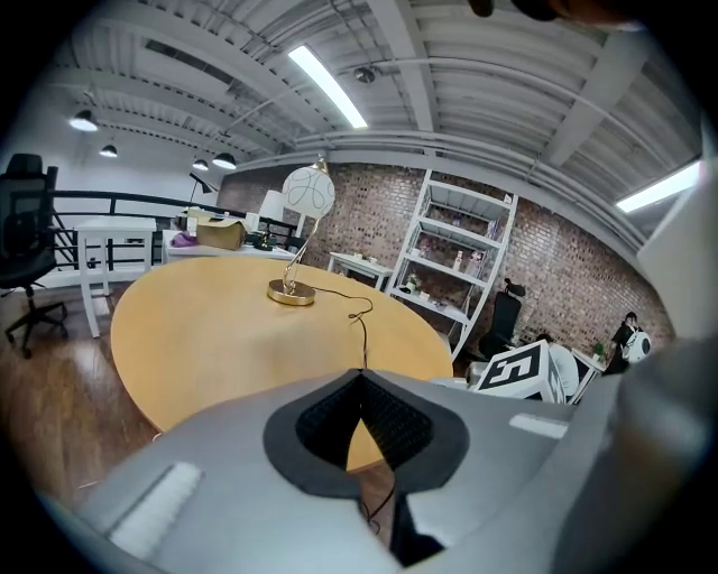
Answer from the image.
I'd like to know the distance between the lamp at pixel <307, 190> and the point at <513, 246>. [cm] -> 256.3 cm
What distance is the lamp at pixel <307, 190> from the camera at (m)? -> 0.335 m
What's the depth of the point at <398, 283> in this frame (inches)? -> 95.2 in
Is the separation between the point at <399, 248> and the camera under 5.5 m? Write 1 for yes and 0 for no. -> 1
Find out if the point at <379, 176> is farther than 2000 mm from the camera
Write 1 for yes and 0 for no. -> 1
